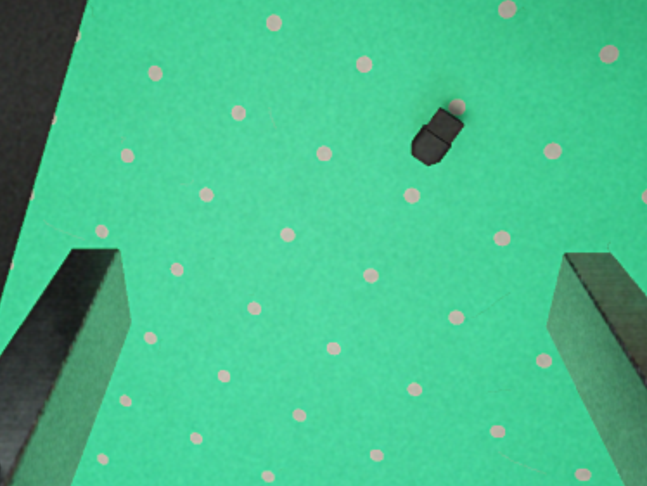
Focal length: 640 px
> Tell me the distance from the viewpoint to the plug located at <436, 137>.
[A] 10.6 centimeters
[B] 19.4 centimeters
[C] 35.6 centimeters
[C] 35.6 centimeters
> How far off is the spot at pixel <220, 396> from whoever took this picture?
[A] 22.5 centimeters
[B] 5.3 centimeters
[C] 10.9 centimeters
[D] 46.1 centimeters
[D] 46.1 centimeters
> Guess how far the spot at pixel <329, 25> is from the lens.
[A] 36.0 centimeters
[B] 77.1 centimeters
[A] 36.0 centimeters
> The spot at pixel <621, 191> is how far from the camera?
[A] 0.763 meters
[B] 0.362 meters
[B] 0.362 meters
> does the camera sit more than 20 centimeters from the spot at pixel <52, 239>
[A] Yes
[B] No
[A] Yes
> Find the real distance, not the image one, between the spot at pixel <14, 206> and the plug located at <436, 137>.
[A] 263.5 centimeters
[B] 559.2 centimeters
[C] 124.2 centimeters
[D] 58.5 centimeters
[C] 124.2 centimeters
